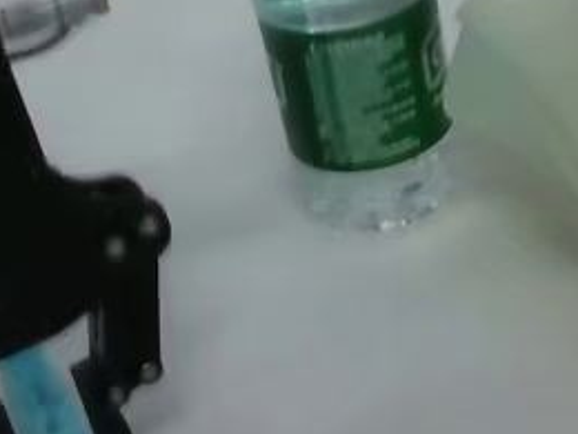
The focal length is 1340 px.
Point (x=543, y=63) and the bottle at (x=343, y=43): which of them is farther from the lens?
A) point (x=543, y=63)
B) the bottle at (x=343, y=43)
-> A
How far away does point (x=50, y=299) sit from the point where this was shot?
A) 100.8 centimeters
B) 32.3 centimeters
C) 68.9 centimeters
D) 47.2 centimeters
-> B
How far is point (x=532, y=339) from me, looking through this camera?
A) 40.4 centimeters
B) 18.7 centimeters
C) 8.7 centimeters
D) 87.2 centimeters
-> A
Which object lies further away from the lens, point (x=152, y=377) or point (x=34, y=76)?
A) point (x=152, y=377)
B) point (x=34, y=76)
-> B
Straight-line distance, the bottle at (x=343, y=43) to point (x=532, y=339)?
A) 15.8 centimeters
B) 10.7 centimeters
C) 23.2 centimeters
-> B
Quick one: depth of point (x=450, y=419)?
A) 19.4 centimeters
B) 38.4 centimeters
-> B
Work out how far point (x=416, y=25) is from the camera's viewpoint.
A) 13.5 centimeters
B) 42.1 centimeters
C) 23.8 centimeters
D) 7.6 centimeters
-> B
